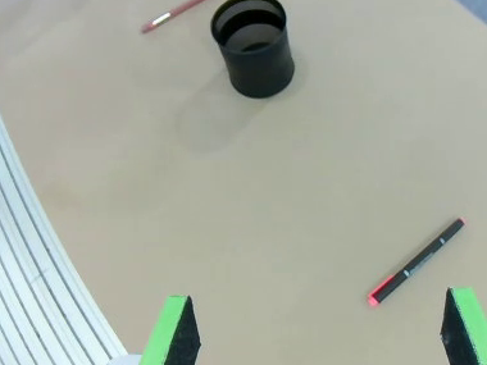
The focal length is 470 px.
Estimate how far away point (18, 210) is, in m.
0.664
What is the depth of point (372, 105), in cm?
54.7
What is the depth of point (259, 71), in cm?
50.4
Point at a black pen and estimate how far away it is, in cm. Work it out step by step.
Location: (415, 263)
Edge pixels: (369, 303), (463, 221)
Span in pixels = √((463 - 369)² + (303 - 221)²) = 125 px
Actual span ≈ 13.4 cm
Distance = focal length · actual span / span in pixels = 470 · 13.4 / 125 = 50.4 cm
